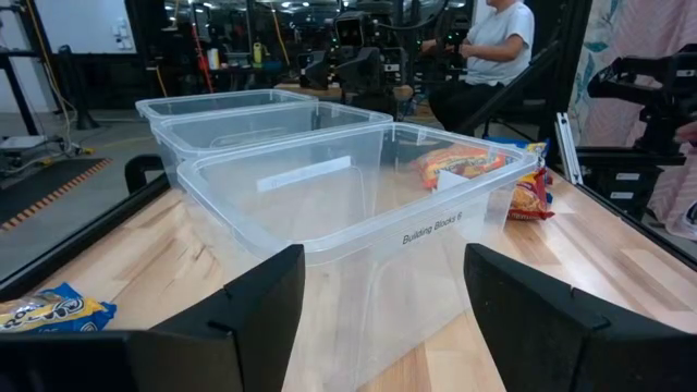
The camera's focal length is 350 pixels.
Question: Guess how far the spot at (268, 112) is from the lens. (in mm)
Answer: around 533 mm

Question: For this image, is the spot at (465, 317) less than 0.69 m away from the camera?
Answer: yes

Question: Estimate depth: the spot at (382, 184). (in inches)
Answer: around 18.1 in

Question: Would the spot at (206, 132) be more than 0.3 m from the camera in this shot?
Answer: yes

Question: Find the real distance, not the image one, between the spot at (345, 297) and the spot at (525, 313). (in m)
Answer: around 0.162 m

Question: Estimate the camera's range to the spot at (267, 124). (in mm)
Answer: around 540 mm

